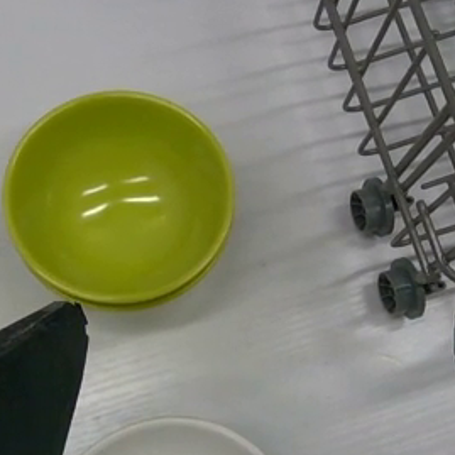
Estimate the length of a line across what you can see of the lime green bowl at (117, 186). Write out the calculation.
Actual size: about 11.2 cm
Edges: (4, 199), (234, 199)
Apparent size = 234 - 4 = 230 px
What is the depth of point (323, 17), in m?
0.451
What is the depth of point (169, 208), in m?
0.372
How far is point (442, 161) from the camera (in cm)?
41.1
